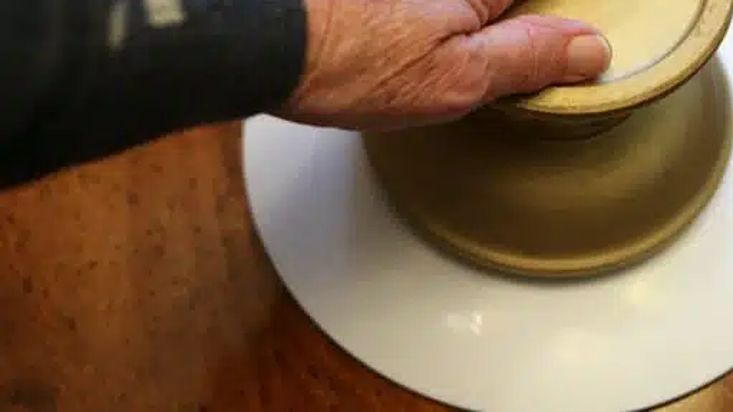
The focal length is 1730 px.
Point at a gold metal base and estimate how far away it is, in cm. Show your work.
Location: (563, 181)
Opposite edges: (393, 204), (726, 161)
Size in pixels = sqrt((726 - 393)^2 + (204 - 161)^2) = 336 px
True size: about 12.8 cm
Depth = focal length * true size / size in pixels = 1730 * 12.8 / 336 = 65.9 cm
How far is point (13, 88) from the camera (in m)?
0.50
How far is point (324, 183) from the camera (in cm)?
69.8
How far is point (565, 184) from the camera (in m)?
0.66
